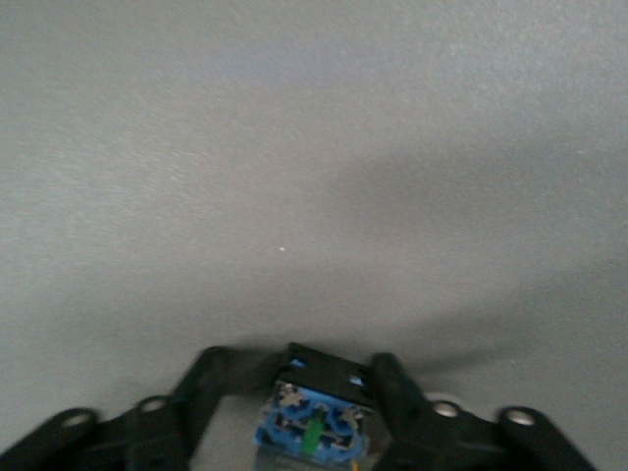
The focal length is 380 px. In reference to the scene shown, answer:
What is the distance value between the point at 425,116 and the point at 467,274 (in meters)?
0.058

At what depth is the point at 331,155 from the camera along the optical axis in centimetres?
13.4

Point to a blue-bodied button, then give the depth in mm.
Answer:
[312,430], 125 mm

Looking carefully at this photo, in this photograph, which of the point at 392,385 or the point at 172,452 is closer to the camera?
the point at 172,452

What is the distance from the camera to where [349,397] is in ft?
0.419

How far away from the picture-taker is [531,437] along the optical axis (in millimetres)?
95

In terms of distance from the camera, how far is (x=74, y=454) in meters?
0.097

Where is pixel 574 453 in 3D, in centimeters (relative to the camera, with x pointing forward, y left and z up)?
(9.1, -6.2, -5.2)

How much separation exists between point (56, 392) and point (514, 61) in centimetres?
21.4

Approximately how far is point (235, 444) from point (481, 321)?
0.357 feet

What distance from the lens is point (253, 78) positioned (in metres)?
0.131

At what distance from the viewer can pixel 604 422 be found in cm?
14.5

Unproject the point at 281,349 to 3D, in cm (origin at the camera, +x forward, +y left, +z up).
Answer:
(14.7, 1.4, -4.4)

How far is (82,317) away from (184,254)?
0.050 m

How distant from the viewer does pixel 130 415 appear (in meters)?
0.110

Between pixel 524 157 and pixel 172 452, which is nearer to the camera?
pixel 172 452

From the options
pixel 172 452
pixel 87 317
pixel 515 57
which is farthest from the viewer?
pixel 87 317

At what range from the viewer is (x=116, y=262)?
0.144 metres
